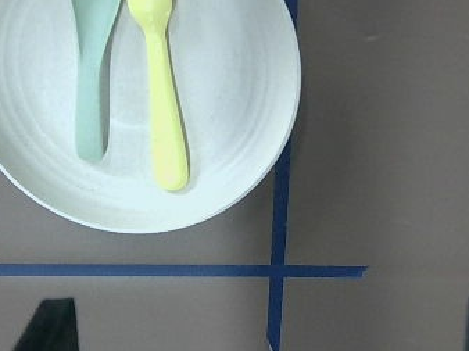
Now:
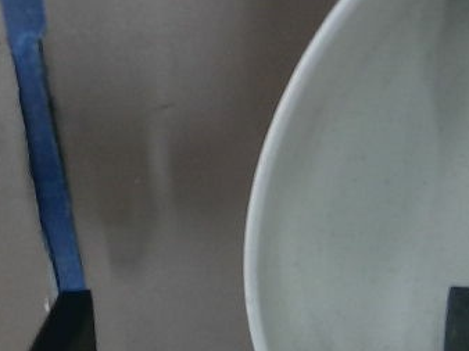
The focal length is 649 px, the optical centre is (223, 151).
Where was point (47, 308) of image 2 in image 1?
out of view
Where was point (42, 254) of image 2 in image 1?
out of view
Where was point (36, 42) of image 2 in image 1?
out of view
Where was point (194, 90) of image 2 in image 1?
out of view
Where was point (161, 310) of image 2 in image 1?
out of view
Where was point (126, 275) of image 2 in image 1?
out of view
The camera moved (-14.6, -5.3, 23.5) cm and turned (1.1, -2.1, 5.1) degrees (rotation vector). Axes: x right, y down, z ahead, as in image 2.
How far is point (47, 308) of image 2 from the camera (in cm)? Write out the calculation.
Same point in image 1: out of view, so can't triangulate
Depth by eye ≈ 18.2 cm
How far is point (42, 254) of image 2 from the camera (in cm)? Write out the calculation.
Same point in image 1: out of view, so can't triangulate
Depth by eye ≈ 17.6 cm
